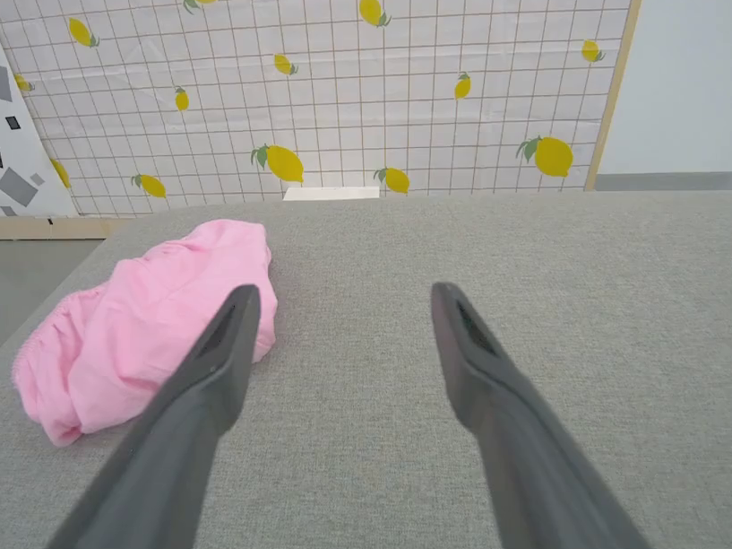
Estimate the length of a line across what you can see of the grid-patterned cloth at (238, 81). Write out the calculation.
Physical span ≈ 122.9 cm
Edge pixels: (25, 94), (614, 59)
Apparent span = √((614 − 25)² + (94 − 59)²) = 590 px
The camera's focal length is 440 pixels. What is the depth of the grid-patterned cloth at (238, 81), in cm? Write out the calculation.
Depth = focal length × physical span ÷ apparent span = 440 × 122.9 ÷ 590 = 91.7 cm
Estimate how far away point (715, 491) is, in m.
0.205
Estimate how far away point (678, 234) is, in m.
0.378
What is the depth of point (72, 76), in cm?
92.6
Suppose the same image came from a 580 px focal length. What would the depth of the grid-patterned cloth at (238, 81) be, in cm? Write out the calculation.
Depth = focal length × physical span ÷ apparent span = 580 × 122.9 ÷ 590 = 120.8 cm
